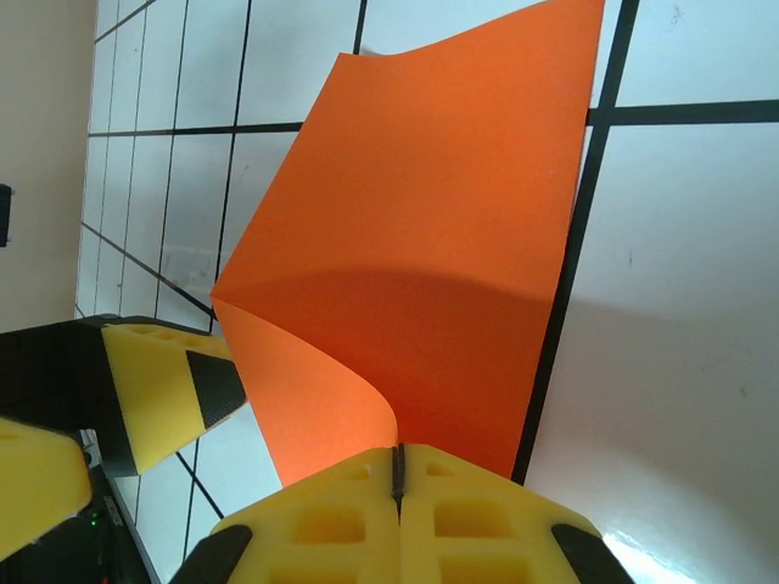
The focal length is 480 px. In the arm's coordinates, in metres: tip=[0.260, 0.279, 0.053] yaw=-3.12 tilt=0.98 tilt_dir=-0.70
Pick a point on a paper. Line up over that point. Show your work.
Paper: pixel (391, 274)
Spot straight below the gripper: (519, 445)
Gap right in the picture ≈ -0.031 m
Gap up in the picture ≈ 0.046 m
Picture right, in the arm's axes = (cos(yaw), sin(yaw)) = (cos(-3.12), sin(-3.12)) = (-1.000, -0.022)
Picture up, in the arm's axes = (-sin(yaw), cos(yaw)) = (0.022, -1.000)
Move = gap right × picture right + gap up × picture up = -0.031 × (-1.000, -0.022) + 0.046 × (0.022, -1.000) = (0.032, -0.045) m
Goal = tip + move = (0.260, 0.279) + (0.032, -0.045) = (0.292, 0.234) m
Length of the move = √(0.032² + (-0.045)²) = 0.055 m
Lined up to begin with (within 0.02 m)? 0.055 ≥ 0.02, so no
